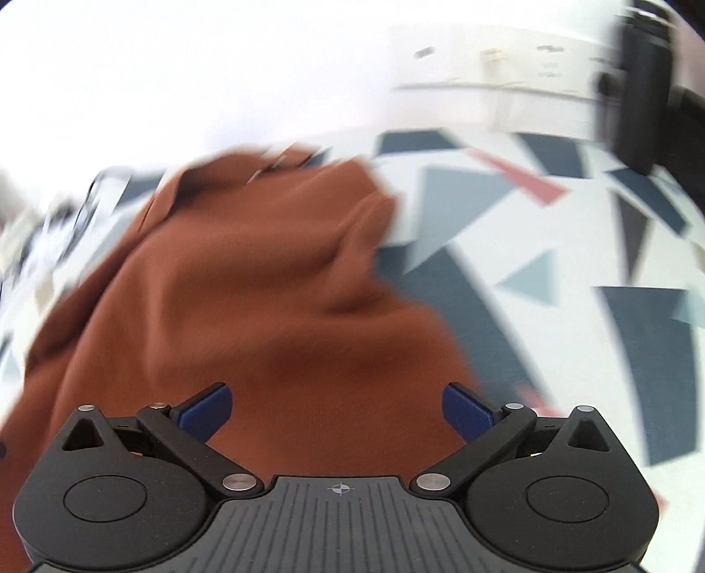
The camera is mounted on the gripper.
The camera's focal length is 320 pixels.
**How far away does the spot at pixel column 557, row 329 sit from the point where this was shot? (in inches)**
7.4 inches

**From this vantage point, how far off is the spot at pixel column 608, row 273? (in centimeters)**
20.4 centimeters

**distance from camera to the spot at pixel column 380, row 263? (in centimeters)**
25.4 centimeters

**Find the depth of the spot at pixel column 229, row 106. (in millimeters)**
397 millimeters

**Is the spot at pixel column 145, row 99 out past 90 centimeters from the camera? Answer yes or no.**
no

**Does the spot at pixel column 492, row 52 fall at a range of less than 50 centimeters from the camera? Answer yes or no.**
yes

